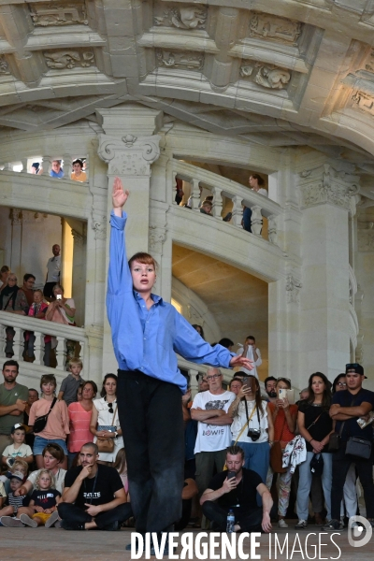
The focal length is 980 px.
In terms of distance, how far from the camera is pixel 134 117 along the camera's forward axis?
615 inches

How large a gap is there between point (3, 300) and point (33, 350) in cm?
103

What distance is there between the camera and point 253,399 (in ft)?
34.1

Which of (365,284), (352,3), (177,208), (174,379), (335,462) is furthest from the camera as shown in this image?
(365,284)

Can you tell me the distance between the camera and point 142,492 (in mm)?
5852

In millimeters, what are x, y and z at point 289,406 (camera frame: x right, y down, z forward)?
(1167, 1433, 11180)

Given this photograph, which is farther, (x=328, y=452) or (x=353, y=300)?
(x=353, y=300)

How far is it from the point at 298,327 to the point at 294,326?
83 millimetres

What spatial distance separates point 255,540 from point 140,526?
1.58 metres

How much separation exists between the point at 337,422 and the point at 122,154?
23.1 feet

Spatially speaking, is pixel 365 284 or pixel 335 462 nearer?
pixel 335 462

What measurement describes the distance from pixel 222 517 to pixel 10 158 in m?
9.11

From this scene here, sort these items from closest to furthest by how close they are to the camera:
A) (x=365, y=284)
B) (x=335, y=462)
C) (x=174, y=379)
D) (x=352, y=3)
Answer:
(x=174, y=379) → (x=335, y=462) → (x=352, y=3) → (x=365, y=284)

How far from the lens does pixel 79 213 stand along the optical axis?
15672 mm

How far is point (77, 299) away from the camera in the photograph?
17859 mm

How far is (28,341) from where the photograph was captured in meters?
14.8

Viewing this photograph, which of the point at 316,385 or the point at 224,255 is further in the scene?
the point at 224,255

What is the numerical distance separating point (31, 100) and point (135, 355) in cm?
1007

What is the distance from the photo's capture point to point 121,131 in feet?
51.1

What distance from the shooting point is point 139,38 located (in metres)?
14.0

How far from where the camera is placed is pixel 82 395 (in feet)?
37.2

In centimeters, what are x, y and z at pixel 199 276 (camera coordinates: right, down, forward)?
(24, -8, 1856)

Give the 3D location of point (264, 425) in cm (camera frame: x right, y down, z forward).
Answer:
(81, 152, 1028)
